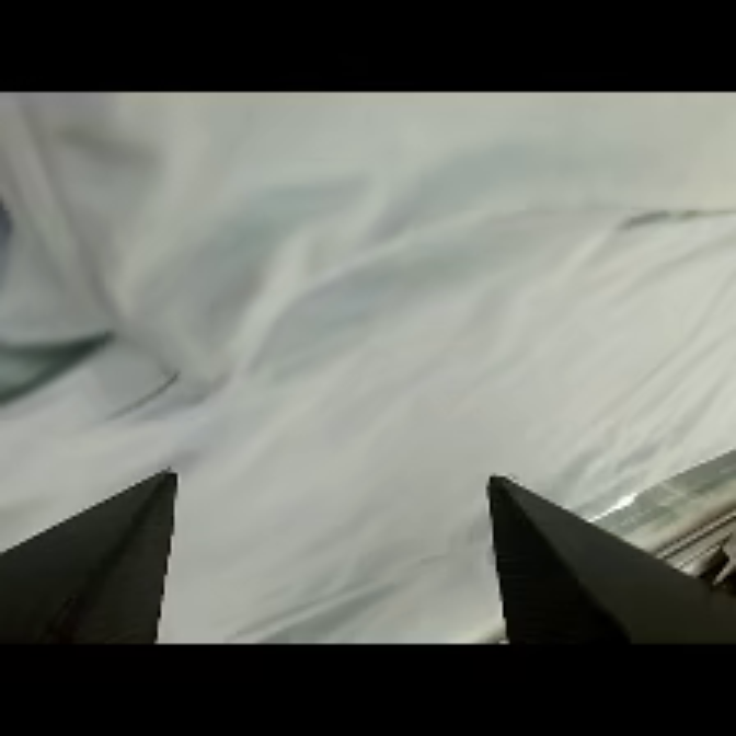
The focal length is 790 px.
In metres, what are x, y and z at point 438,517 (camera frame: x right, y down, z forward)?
(0.042, 0.059, 0.344)

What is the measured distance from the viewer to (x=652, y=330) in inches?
13.65

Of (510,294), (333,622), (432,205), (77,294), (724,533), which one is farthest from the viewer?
(724,533)

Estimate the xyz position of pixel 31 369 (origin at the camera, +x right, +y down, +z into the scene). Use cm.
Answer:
(-7.1, -0.3, 18.0)

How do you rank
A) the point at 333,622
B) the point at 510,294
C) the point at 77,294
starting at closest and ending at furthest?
the point at 77,294 < the point at 510,294 < the point at 333,622

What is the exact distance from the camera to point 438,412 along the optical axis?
29.0 centimetres

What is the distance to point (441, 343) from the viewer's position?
0.866ft

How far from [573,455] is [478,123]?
0.216 meters

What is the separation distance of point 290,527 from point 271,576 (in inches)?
1.06

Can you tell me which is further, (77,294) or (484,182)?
(484,182)

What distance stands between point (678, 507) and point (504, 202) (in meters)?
0.376

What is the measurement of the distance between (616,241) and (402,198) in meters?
0.110

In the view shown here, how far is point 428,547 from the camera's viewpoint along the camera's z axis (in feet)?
1.170

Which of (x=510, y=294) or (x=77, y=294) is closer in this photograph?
(x=77, y=294)

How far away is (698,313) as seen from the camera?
363 millimetres

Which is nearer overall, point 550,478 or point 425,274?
point 425,274

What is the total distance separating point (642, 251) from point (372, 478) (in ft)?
0.439

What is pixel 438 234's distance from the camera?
0.229 m

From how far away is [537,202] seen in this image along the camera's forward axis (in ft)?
0.804

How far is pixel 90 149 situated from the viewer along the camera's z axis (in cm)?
15.5

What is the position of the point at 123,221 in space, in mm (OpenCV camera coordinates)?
(-47, -34, 169)

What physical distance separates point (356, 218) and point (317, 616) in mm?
195

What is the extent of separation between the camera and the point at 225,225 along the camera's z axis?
18.5cm
